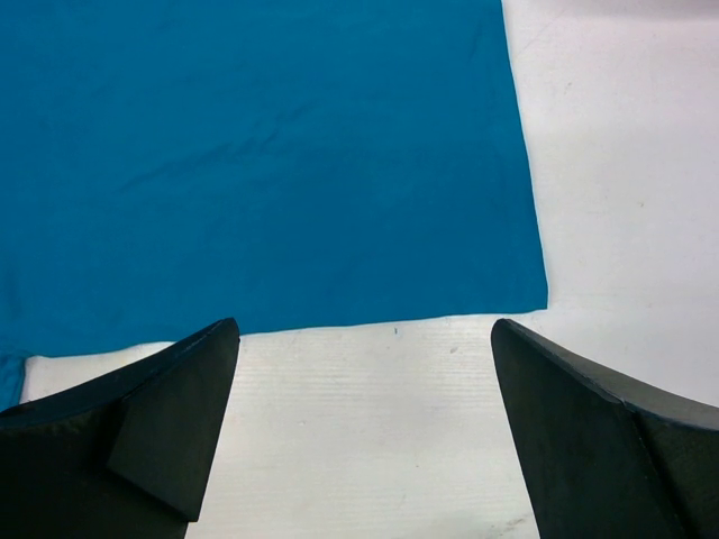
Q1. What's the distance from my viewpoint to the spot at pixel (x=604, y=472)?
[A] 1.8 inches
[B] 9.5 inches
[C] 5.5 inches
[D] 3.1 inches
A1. [D]

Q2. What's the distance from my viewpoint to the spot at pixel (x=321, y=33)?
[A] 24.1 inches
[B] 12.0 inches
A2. [B]

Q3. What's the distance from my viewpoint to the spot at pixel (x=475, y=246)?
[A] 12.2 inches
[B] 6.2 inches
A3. [A]

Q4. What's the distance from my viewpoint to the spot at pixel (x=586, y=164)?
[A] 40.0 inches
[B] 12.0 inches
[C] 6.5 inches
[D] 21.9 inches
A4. [B]

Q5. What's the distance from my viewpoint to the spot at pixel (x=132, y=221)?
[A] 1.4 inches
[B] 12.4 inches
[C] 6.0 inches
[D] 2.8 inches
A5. [B]

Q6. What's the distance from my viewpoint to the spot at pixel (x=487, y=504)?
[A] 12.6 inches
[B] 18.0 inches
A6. [A]

